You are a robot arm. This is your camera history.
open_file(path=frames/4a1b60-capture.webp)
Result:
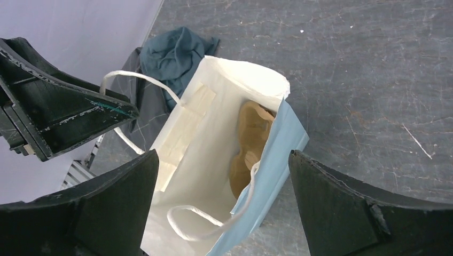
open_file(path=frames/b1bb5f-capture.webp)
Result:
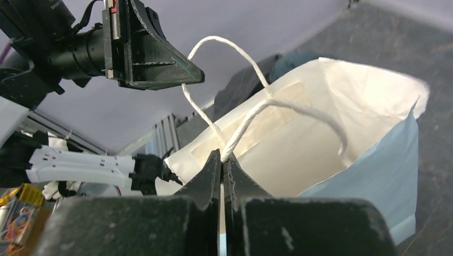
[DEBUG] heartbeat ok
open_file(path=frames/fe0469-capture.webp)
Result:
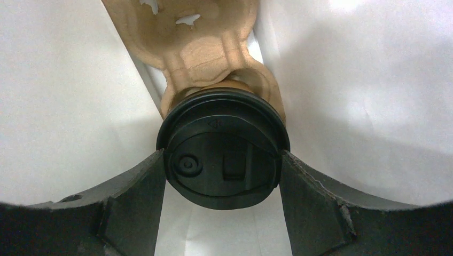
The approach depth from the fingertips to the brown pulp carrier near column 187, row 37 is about 0.085 m.
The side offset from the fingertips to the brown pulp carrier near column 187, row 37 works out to 0.028 m to the left.
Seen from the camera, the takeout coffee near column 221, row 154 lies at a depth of 0.138 m.
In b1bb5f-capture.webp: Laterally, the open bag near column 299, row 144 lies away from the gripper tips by 0.082 m to the right.
